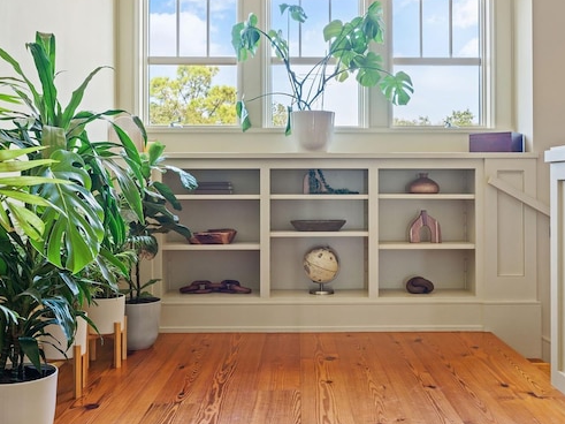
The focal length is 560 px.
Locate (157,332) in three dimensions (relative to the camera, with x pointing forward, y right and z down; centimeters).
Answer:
(311, -69, 66)

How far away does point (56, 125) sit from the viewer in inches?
71.0

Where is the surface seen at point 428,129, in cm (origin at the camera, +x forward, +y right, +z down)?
(382, 101, -57)

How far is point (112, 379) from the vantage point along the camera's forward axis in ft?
8.28

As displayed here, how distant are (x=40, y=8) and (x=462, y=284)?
299 centimetres

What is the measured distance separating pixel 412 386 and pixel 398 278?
57.0 inches

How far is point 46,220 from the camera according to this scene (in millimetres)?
1292

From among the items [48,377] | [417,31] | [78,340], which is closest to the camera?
[48,377]

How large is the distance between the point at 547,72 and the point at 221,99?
2174mm

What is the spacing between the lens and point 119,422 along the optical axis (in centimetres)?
204

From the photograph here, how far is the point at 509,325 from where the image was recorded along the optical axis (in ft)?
11.1

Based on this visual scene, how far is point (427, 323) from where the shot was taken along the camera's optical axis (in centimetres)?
341

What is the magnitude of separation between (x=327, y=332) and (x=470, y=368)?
0.99 meters

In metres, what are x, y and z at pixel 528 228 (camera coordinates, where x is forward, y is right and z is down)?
(3.40, 1.54, 0.10)

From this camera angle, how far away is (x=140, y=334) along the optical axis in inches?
119

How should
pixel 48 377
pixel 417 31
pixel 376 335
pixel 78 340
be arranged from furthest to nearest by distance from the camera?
pixel 417 31
pixel 376 335
pixel 78 340
pixel 48 377

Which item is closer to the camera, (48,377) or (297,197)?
(48,377)

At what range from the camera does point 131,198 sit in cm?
175

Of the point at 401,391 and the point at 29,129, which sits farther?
the point at 401,391

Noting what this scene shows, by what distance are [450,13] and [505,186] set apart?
1.39 metres

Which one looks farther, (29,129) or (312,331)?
(312,331)

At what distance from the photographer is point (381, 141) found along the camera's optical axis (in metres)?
3.83

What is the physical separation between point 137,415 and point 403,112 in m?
2.70
